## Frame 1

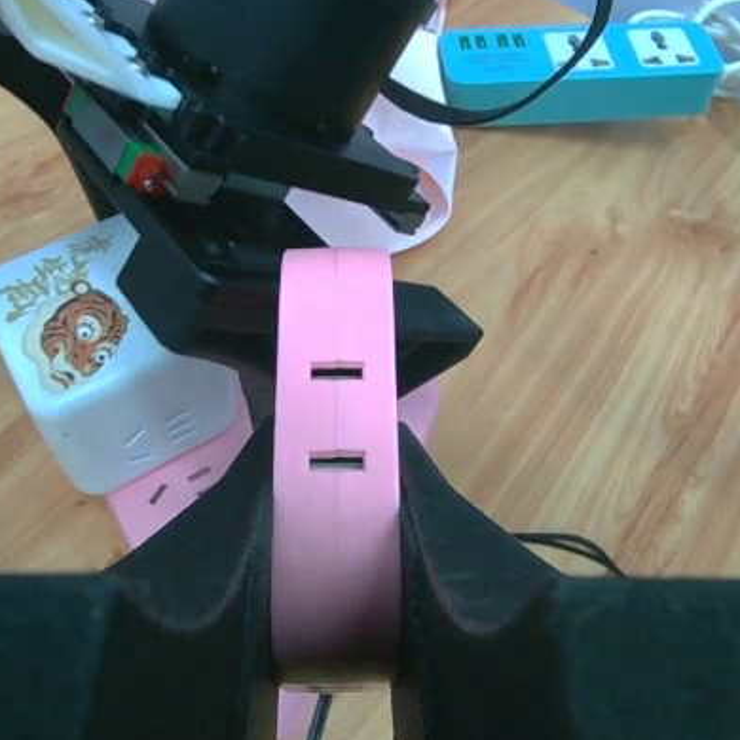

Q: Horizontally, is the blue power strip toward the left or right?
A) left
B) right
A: B
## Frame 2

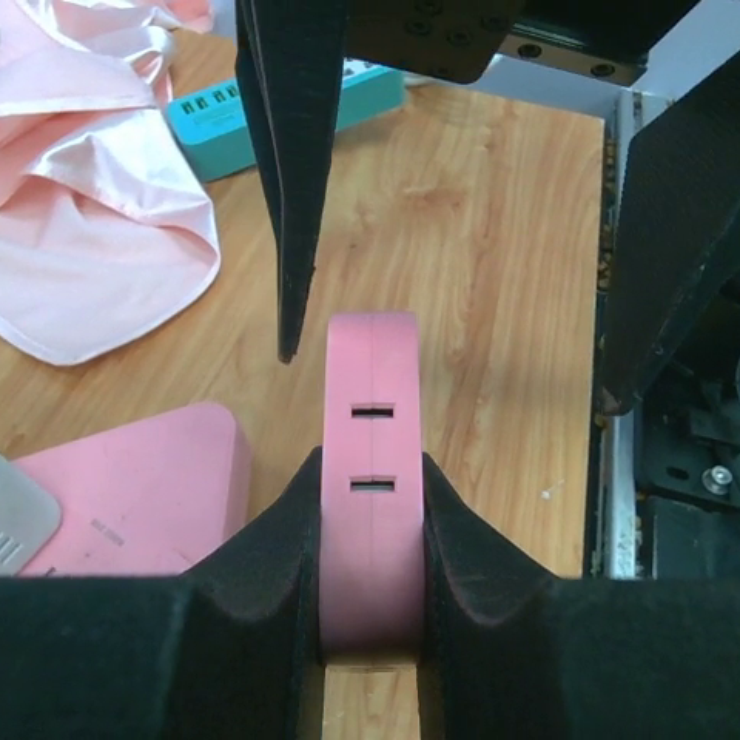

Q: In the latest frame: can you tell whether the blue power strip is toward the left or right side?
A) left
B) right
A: A
